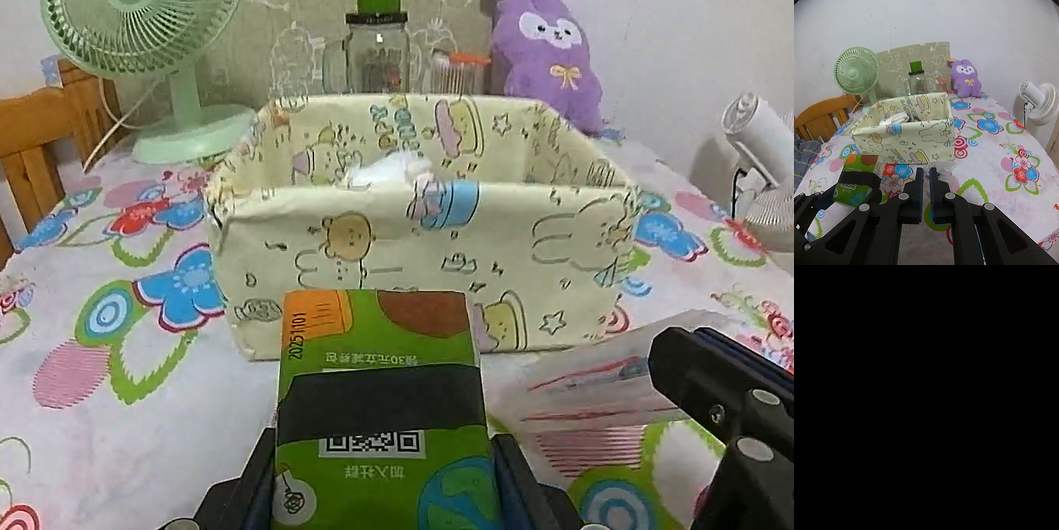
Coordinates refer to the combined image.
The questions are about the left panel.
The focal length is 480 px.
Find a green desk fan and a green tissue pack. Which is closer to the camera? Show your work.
Green desk fan: at (147, 7), depth ≈ 33.8 cm
Green tissue pack: at (380, 427), depth ≈ 10.7 cm
Compare the depths: 10.7 < 33.8
Closer to the camera: green tissue pack
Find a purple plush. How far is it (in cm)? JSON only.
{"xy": [551, 54], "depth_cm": 51.2}
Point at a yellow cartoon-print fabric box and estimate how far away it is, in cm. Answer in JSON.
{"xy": [427, 248], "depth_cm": 20.2}
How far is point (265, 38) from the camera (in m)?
0.571
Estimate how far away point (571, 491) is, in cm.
18.7
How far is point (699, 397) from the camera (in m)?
0.096
